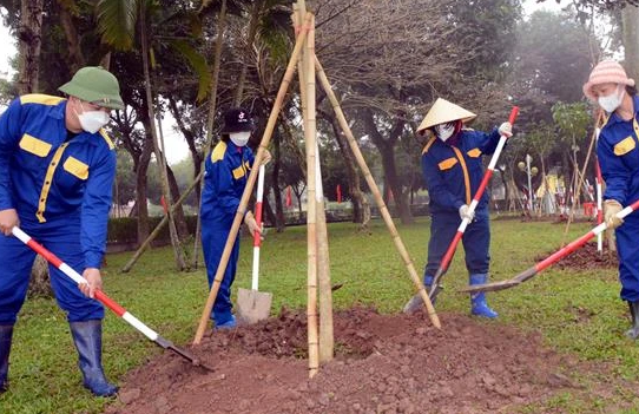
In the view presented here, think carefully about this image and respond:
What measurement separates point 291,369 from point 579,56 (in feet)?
93.0

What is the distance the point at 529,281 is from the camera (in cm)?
724

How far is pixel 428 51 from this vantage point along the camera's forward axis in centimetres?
1509

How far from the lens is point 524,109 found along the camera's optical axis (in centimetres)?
2194

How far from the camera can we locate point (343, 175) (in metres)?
35.3

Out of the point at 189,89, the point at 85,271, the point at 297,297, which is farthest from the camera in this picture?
the point at 189,89

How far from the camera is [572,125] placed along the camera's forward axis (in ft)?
49.4

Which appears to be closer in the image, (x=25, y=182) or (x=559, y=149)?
(x=25, y=182)

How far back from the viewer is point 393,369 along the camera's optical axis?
343cm

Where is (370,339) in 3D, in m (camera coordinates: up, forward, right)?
(-0.91, 4.38, 0.36)

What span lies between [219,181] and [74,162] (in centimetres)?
155

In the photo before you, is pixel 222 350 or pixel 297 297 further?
pixel 297 297

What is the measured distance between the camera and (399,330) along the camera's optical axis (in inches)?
177

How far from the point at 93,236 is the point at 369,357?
5.67ft

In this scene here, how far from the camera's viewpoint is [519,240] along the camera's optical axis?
1321 cm

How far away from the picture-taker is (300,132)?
19.2 meters

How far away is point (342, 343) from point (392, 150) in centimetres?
1900

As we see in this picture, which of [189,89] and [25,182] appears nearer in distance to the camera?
[25,182]

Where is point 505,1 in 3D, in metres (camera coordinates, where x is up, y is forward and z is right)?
(6.38, 19.32, 5.78)

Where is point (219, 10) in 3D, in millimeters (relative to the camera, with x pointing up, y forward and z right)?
(3335, 10733, -1683)

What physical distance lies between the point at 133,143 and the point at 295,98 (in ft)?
24.4

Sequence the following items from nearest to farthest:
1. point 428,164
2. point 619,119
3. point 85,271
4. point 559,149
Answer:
1. point 85,271
2. point 619,119
3. point 428,164
4. point 559,149

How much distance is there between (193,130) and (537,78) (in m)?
16.0
